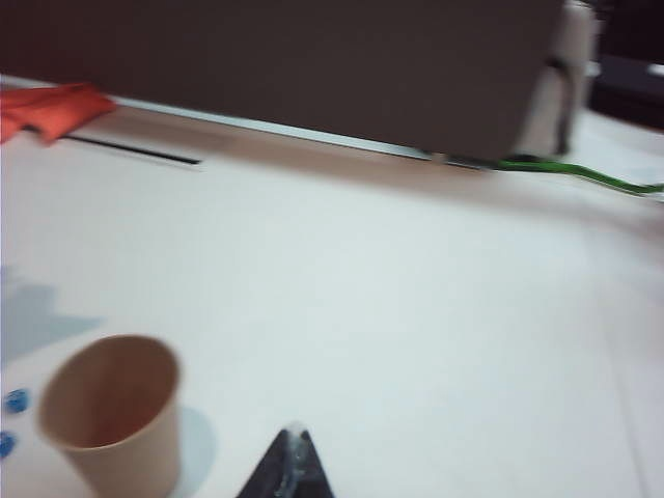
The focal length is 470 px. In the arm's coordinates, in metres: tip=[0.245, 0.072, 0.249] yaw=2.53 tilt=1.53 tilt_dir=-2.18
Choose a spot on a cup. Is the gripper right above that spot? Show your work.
Cup: pixel (107, 407)
Spot straight below the gripper: below the image
Offset right in the image ~ -0.136 m
Offset up in the image ~ 0.137 m
Image right, in the arm's axes = (cos(yaw), sin(yaw)) = (cos(2.53), sin(2.53)) = (-0.819, 0.574)
Image up, in the arm's axes = (-sin(yaw), cos(yaw)) = (-0.574, -0.819)
Move = offset right * image right + offset up * image up = -0.136 * (-0.819, 0.574) + 0.137 * (-0.574, -0.819) = (0.033, -0.190) m
Goal = tip + move = (0.245, 0.072) + (0.033, -0.190) = (0.278, -0.118) m
Length of the move = sqrt(0.033**2 + (-0.190)**2) = 0.193 m
Lined up (within 0.02 m)? 0.193 >= 0.02, so no
